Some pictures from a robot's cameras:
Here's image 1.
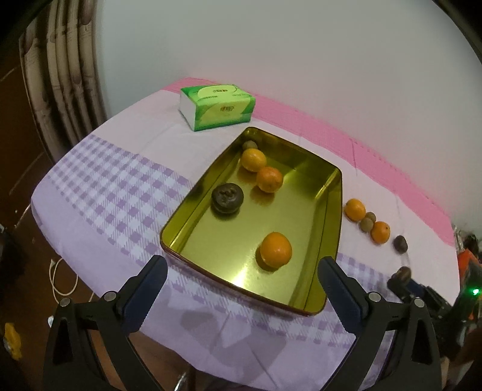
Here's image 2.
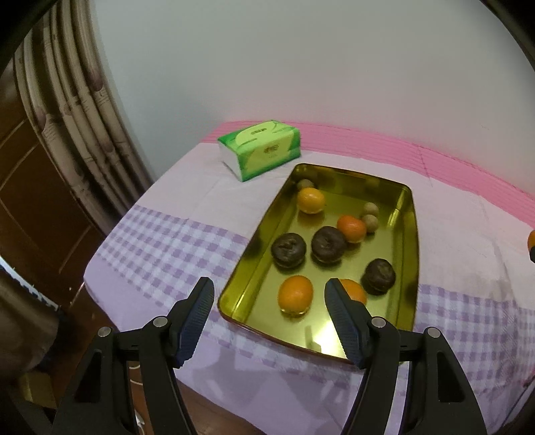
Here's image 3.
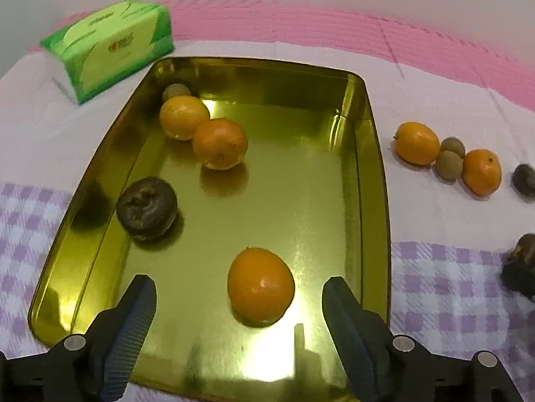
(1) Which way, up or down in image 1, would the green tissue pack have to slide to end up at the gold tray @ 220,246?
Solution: down
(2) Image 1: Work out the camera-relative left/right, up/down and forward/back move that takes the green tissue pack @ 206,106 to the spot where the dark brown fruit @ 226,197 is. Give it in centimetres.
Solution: 4.4 right, 16.6 down, 6.9 back
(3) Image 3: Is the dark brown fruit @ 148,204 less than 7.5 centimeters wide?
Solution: Yes.
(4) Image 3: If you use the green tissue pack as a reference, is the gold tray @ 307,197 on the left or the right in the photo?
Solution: right
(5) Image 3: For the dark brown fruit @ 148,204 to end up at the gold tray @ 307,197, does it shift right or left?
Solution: right
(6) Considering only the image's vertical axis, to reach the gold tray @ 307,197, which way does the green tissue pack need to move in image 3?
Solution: down
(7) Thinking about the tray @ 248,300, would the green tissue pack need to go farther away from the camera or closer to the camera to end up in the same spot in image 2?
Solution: closer
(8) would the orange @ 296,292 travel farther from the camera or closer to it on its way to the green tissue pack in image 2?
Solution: farther
